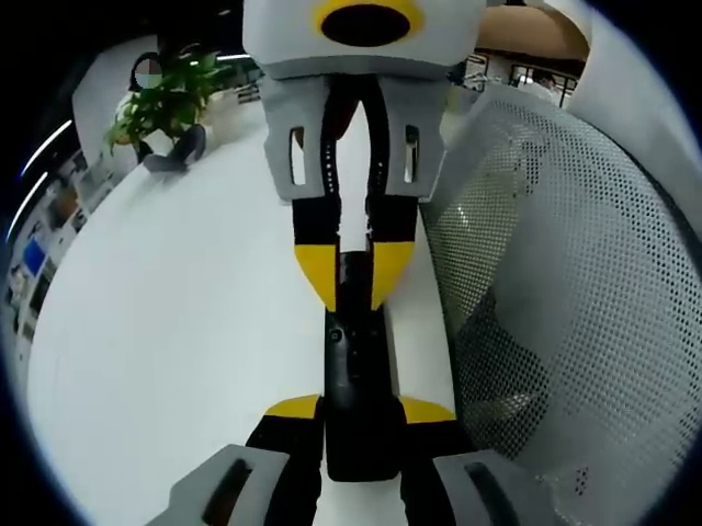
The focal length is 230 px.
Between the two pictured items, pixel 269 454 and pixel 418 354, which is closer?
pixel 269 454

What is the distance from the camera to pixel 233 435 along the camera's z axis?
4.41 inches

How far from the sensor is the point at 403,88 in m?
0.078

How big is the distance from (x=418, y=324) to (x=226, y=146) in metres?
0.565

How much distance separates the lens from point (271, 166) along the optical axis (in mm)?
99

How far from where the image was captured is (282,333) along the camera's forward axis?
15.8 cm

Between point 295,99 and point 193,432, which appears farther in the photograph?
point 193,432

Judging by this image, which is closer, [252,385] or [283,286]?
[252,385]

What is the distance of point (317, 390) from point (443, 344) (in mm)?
91

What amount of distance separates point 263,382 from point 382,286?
0.103 meters

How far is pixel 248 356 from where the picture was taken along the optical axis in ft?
0.480

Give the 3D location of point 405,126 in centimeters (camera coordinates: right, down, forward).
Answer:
(2.1, -7.5, 9.1)

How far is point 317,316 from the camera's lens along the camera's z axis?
16.6 centimetres

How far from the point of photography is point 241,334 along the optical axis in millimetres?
156

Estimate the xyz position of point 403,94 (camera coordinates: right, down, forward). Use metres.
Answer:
(0.019, -0.087, 0.080)

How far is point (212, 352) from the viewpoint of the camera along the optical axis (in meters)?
0.146

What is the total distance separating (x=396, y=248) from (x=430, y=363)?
8.0cm
